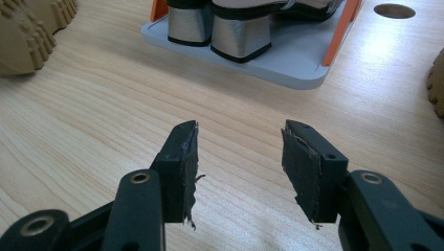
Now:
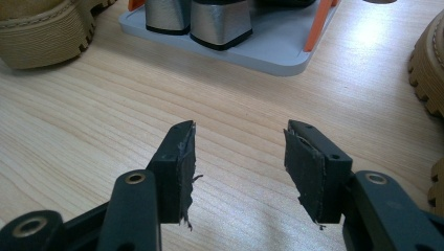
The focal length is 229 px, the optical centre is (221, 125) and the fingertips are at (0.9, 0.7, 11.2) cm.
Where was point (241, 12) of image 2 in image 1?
[262, 26]
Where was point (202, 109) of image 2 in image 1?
[223, 119]
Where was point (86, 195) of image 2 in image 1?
[98, 194]
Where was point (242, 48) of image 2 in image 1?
[261, 61]
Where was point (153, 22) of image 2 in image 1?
[175, 34]
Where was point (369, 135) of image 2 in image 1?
[388, 151]
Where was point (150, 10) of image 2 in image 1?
[173, 23]
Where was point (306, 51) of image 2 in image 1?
[324, 66]
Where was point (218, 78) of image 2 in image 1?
[238, 90]
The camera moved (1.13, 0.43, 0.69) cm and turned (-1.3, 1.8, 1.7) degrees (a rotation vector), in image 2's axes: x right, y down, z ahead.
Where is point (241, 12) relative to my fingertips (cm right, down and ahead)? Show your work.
In image 1: (262, 26)
Lens distortion: small
With the camera's turn undone = (262, 26) rotated by (1.3, -1.8, -1.7) degrees = (252, 19)
Shift in x = 252 - 241 = 11 px
Pixels from centre = 252 - 221 = 31 px
Depth = (focal length × move right - pixels from centre × move ahead) / shift = (229 × 1.13 - 31 × 0.69) / 11 = (258.77 - 21.39) / 11 = 237.38 / 11 = 21.6 cm
Right of the camera = (x - centre x) × depth / focal length = (241 - 221) × 21.6 / 229 = 1.9 cm
Down from the camera = (y - centre y) × depth / focal length = (12 - 125) × 21.6 / 229 = -10.7 cm
Offset = (right, down, depth) - fingertips = (1.9, -10.7, 21.6) - (0.9, 0.7, 11.2) = (1.0, -11.4, 10.4) cm
Would the fingertips close on that exact spot? no
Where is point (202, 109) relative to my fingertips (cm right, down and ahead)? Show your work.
In image 1: (223, 119)
Lens distortion: small
With the camera's turn undone = (223, 119) rotated by (1.3, -1.8, -1.7) degrees = (216, 114)
Shift in x = 216 - 202 = 14 px
Pixels from centre = 216 - 221 = -5 px
Depth = (focal length × move right - pixels from centre × move ahead) / shift = (229 × 1.13 - (-5) × 0.69) / 14 = (258.77 - (-3.45)) / 14 = 262.22 / 14 = 18.7 cm
Right of the camera = (x - centre x) × depth / focal length = (202 - 221) × 18.7 / 229 = -1.6 cm
Down from the camera = (y - centre y) × depth / focal length = (109 - 125) × 18.7 / 229 = -1.3 cm
Offset = (right, down, depth) - fingertips = (-1.6, -1.3, 18.7) - (0.9, 0.7, 11.2) = (-2.5, -2.0, 7.5) cm
Would the fingertips close on that exact spot? no
